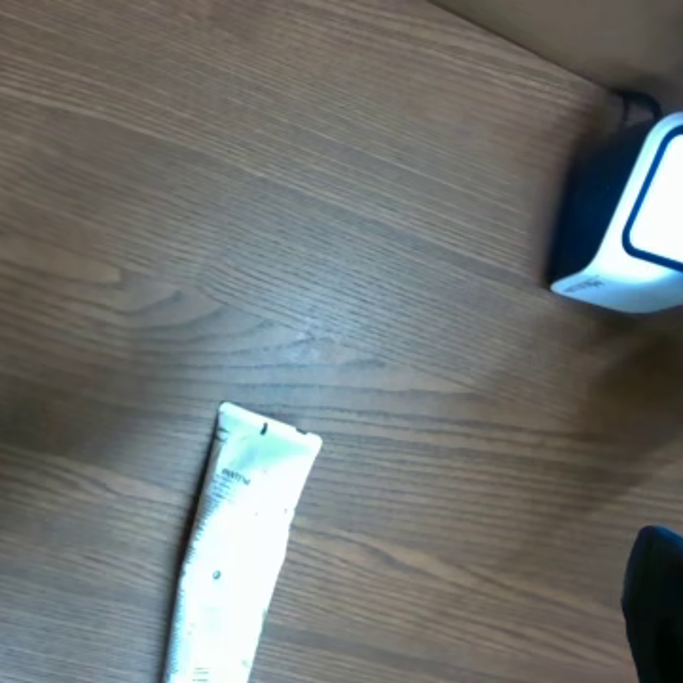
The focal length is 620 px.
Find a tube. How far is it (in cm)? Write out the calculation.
Location: (260, 458)
Edge pixels: (190, 541), (281, 561)
Size in pixels = √((281 - 190)² + (561 - 541)²) = 93 px
Real size ≈ 5.8 cm
Distance from the camera = focal length · real size / size in pixels = 620 · 5.8 / 93 = 38.7 cm
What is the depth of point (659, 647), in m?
0.081
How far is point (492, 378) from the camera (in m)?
0.446
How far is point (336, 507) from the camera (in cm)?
42.0
